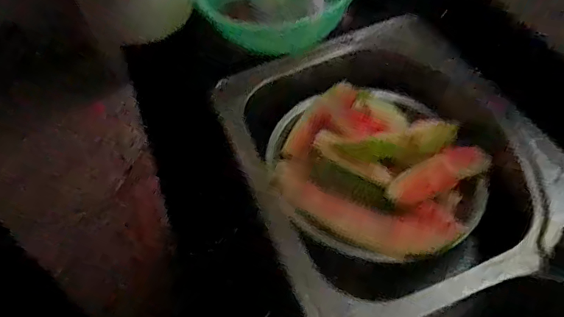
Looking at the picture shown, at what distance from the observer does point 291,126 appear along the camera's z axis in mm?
795

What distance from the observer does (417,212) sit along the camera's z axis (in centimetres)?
64.3

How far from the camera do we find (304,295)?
1.845 ft

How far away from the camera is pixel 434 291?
54.5cm

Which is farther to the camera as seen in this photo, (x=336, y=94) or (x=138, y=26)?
(x=138, y=26)

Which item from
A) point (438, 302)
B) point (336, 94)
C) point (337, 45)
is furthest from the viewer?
point (337, 45)

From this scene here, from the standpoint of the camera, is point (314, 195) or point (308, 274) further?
point (314, 195)

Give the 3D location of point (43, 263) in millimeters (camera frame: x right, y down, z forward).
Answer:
(-305, 136, 564)

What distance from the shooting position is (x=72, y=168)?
0.591 m

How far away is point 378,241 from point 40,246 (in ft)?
1.501

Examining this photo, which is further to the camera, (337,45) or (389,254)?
(337,45)

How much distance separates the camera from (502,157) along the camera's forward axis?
2.352 feet

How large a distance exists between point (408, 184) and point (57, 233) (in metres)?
0.496

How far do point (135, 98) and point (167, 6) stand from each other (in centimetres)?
20.6

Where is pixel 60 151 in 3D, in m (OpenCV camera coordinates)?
(-0.294, -0.008, 0.590)

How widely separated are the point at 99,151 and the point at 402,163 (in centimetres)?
45.5

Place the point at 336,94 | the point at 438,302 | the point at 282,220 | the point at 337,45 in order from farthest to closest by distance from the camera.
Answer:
the point at 337,45
the point at 336,94
the point at 282,220
the point at 438,302

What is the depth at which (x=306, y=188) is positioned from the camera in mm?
677

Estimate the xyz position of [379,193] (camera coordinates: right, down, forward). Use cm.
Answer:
(14.8, 5.5, 66.4)

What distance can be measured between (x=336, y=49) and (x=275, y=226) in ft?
1.278

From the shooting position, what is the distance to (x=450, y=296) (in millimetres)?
538

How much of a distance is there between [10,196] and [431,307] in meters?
0.533

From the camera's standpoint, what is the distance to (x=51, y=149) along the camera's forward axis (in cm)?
58.1
